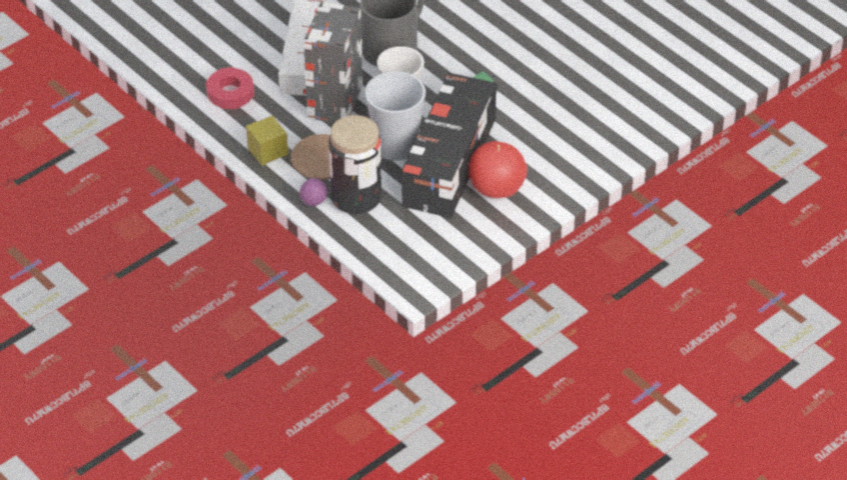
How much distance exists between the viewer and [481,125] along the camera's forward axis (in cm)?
354.5

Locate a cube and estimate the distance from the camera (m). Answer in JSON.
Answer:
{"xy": [267, 140], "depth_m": 3.539}

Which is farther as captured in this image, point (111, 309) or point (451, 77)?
point (111, 309)

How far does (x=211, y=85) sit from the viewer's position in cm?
365.6

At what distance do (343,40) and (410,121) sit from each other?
0.15 meters

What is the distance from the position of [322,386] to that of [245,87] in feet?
2.98

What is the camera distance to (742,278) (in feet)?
15.07

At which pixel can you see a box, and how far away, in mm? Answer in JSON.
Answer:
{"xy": [448, 145], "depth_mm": 3487}

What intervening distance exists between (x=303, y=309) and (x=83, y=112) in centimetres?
70.2

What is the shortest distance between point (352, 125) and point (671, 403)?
1.19 metres

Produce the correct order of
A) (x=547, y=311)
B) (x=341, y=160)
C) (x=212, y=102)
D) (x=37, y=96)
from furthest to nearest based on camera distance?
(x=37, y=96) → (x=547, y=311) → (x=212, y=102) → (x=341, y=160)

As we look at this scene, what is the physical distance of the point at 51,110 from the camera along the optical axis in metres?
4.91

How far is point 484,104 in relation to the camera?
11.631 ft

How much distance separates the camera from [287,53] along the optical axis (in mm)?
3672

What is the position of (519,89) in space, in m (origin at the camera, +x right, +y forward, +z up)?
(0.145, 3.678, 0.226)

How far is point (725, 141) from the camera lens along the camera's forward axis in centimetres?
484.9

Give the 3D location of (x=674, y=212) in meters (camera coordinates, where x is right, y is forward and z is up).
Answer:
(0.485, 4.714, 0.053)

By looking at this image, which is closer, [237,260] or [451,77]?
[451,77]

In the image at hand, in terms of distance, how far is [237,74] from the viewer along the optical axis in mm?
3673
